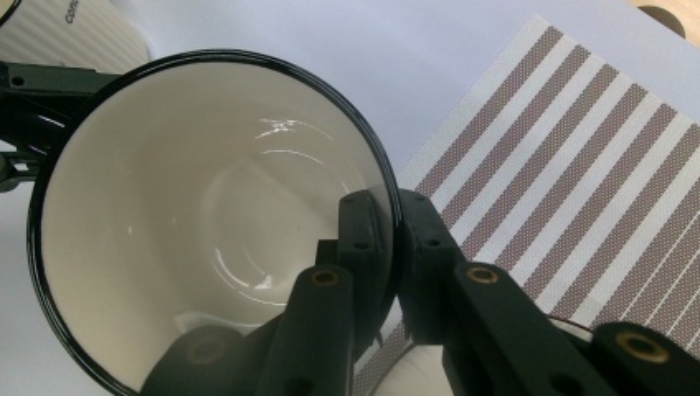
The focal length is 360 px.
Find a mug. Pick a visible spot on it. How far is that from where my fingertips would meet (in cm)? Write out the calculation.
Where the fingertips would meet: at (377, 218), depth ≈ 11.2 cm
Mug: at (205, 160), depth ≈ 13.1 cm
Forward = object depth - fingertip depth = 13.1 - 11.2 = 1.9 cm
Right of the fingertips ≈ -6.2 cm
Down from the fingertips ≈ -2.0 cm
Total distance = √(forward² + right² + down²) = √(1.9² + (-6.2)² + (-2.0)²) = 6.8 cm
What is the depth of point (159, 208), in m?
0.128
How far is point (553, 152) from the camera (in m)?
0.238
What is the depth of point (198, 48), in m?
0.263
